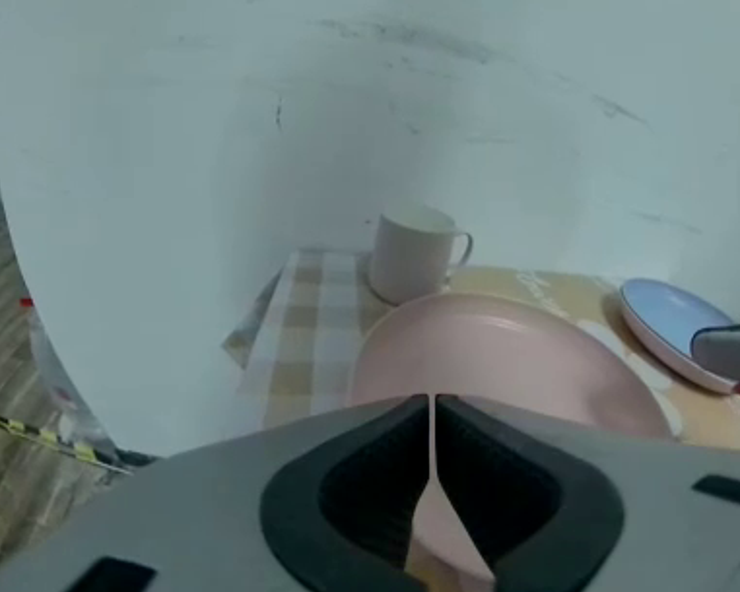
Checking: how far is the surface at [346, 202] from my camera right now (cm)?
36.2 cm
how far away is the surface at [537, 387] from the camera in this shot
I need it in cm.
23.3 cm
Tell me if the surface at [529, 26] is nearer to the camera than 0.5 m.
yes
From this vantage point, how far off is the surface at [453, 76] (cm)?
27.6 cm
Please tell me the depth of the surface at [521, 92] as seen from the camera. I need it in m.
0.282 m
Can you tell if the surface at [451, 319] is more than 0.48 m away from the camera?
no
